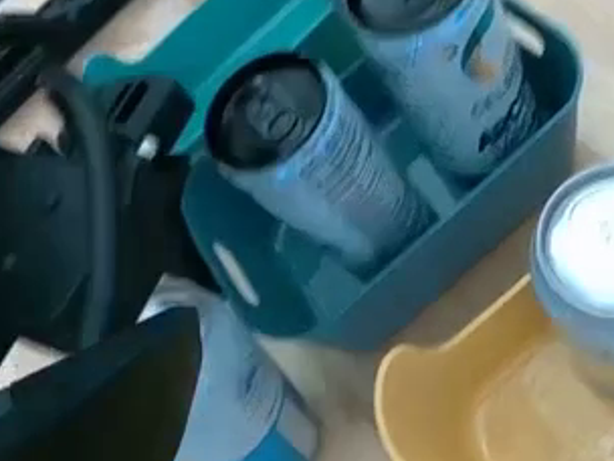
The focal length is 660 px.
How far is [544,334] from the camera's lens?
1.015ft

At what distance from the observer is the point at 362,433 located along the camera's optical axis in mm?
349

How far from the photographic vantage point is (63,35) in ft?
2.07

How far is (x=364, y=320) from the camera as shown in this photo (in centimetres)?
31.6

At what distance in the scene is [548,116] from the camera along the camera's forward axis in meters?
0.32

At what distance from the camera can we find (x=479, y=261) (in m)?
0.35

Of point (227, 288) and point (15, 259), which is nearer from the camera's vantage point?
point (15, 259)

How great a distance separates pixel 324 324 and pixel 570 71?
0.16 meters

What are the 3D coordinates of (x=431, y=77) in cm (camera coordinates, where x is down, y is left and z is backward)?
(-6.0, -4.9, -25.3)

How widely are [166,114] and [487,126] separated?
0.14 meters

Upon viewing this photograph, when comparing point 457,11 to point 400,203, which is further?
point 400,203

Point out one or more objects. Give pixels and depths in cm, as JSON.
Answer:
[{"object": "orange tray", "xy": [536, 437], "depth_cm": 30.1}]

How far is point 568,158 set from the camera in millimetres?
326

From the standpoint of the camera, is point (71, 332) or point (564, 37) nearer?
point (71, 332)

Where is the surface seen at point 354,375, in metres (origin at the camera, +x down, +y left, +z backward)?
(0.080, -0.027, -0.365)

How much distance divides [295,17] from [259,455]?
1.104 ft

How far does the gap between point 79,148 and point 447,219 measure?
0.16m

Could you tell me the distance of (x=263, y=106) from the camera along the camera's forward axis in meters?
0.26
